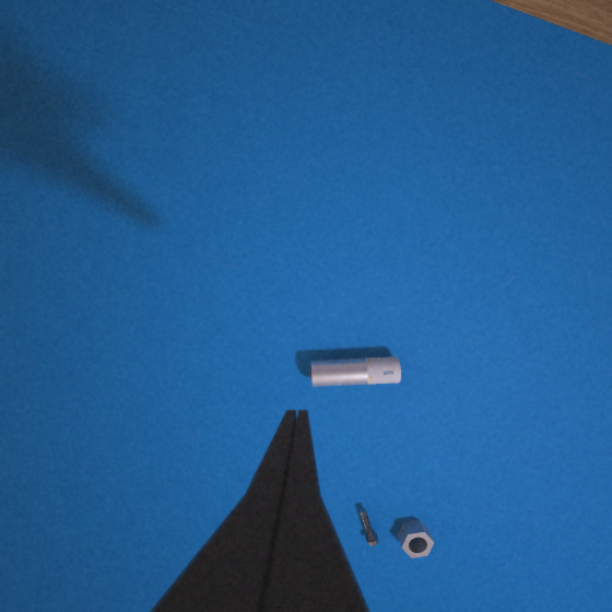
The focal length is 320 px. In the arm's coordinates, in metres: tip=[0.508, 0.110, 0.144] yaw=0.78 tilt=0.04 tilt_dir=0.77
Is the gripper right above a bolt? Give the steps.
Bolt: at (371, 533)
Where the gripper would land: (302, 325)
Error right in the picture ~ 0.057 m
Error up in the picture ~ -0.194 m
Picture right, in the arm's axes = (cos(yaw), sin(yaw)) = (cos(0.78), sin(0.78)) = (0.711, 0.703)
Picture up, in the arm's axes = (-sin(yaw), cos(yaw)) = (-0.703, 0.711)
Move = error right * picture right + error up * picture up = 0.057 * (0.711, 0.703) + (-0.194) * (-0.703, 0.711) = (0.177, -0.098) m
New position = tip + move = (0.508, 0.110) + (0.177, -0.098) = (0.685, 0.012) m
Distance to move = sqrt(0.177**2 + (-0.098)**2) = 0.202 m
Lined up (within 0.02 m)? 0.202 >= 0.02, so no
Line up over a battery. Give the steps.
Battery: at (355, 372)
Where the gripper would land: (302, 325)
Error right in the picture ~ 0.040 m
Error up in the picture ~ -0.033 m
Picture right, in the arm's axes = (cos(yaw), sin(yaw)) = (cos(0.78), sin(0.78)) = (0.711, 0.703)
Picture up, in the arm's axes = (-sin(yaw), cos(yaw)) = (-0.703, 0.711)
Move = error right * picture right + error up * picture up = 0.040 * (0.711, 0.703) + (-0.033) * (-0.703, 0.711) = (0.052, 0.005) m
New position = tip + move = (0.508, 0.110) + (0.052, 0.005) = (0.560, 0.115) m
Distance to move = sqrt(0.052**2 + 0.005**2) = 0.052 m
Lined up before the move (within 0.02 m)? 0.052 >= 0.02, so no
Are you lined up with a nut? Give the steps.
Nut: at (418, 543)
Where the gripper would land: (302, 325)
Error right in the picture ~ 0.101 m
Error up in the picture ~ -0.209 m
Picture right, in the arm's axes = (cos(yaw), sin(yaw)) = (cos(0.78), sin(0.78)) = (0.711, 0.703)
Picture up, in the arm's axes = (-sin(yaw), cos(yaw)) = (-0.703, 0.711)
Move = error right * picture right + error up * picture up = 0.101 * (0.711, 0.703) + (-0.209) * (-0.703, 0.711) = (0.219, -0.078) m
New position = tip + move = (0.508, 0.110) + (0.219, -0.078) = (0.727, 0.032) m
Distance to move = sqrt(0.219**2 + (-0.078)**2) = 0.232 m
Lined up (within 0.02 m)? 0.232 >= 0.02, so no
